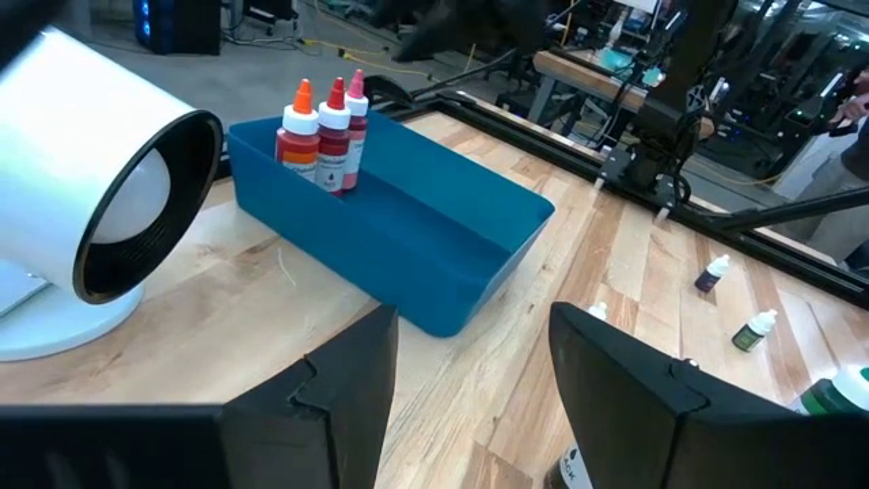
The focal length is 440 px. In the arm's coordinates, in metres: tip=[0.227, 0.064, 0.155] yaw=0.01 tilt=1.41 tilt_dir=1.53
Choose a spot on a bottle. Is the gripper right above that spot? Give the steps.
Bottle: pixel (296, 147)
Going straight down, the gripper lands: below the image
Gap right in the image ≈ -0.110 m
Gap up in the image ≈ 0.263 m
Image right, in the arm's axes = (cos(yaw), sin(yaw)) = (cos(0.01), sin(0.01)) = (1.000, 0.010)
Image up, in the arm's axes = (-sin(yaw), cos(yaw)) = (-0.010, 1.000)
Move = gap right × image right + gap up × image up = -0.110 × (1.000, 0.010) + 0.263 × (-0.010, 1.000) = (-0.113, 0.262) m
Goal = tip + move = (0.227, 0.064) + (-0.113, 0.262) = (0.114, 0.326) m
Distance to move = √((-0.113)² + 0.262²) = 0.285 m
Lined up (within 0.02 m)? 0.285 ≥ 0.02, so no
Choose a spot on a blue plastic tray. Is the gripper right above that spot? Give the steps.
Blue plastic tray: pixel (427, 235)
Going straight down, the gripper lands: below the image
Gap right in the image ≈ 0.020 m
Gap up in the image ≈ 0.308 m
Image right, in the arm's axes = (cos(yaw), sin(yaw)) = (cos(0.01), sin(0.01)) = (1.000, 0.010)
Image up, in the arm's axes = (-sin(yaw), cos(yaw)) = (-0.010, 1.000)
Move = gap right × image right + gap up × image up = 0.020 × (1.000, 0.010) + 0.308 × (-0.010, 1.000) = (0.017, 0.308) m
Goal = tip + move = (0.227, 0.064) + (0.017, 0.308) = (0.244, 0.372) m
Distance to move = √(0.017² + 0.308²) = 0.308 m
Lined up (within 0.02 m)? 0.308 ≥ 0.02, so no
